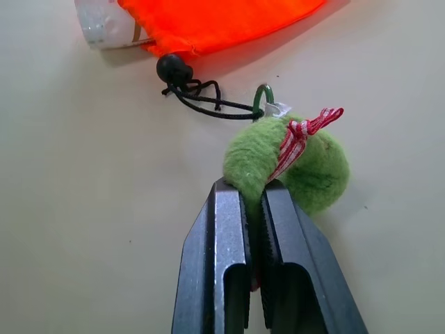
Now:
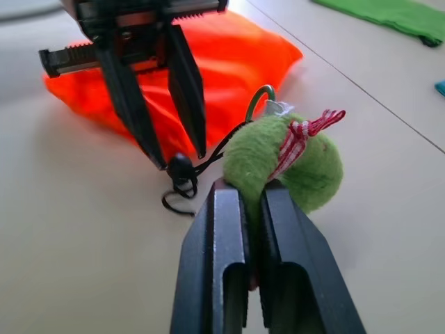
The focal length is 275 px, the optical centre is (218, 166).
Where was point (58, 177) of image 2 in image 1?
[132, 93]
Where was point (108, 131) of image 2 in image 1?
hidden
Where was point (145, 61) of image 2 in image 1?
out of view
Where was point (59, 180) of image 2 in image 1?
[133, 95]
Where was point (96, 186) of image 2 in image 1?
[171, 99]
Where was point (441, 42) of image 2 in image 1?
out of view
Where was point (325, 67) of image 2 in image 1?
out of view
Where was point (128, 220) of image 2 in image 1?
[207, 129]
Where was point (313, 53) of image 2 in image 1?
out of view
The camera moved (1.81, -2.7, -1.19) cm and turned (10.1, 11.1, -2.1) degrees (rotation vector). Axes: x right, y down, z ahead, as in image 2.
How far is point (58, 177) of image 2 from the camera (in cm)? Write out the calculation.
Match in image 1: (132, 93)
Lens distortion: small
Corrected for the turn = (132, 93) rotated by (-10.1, -11.1, 2.1) degrees = (75, 135)
Disparity in y = 135 - 177 = -42 px
Pixels from centre = 135 - 166 = -31 px
Depth = (focal length * move down - pixels from centre * move ahead) / disparity = (275 * (-2.7) - (-31) * (-1.19)) / (-42) = (-742.5 - 36.89) / (-42) = -779.39 / (-42) = 18.6 cm
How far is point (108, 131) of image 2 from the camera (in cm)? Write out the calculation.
Match in image 1: hidden, so can't triangulate
Depth by eye ≈ 21.0 cm
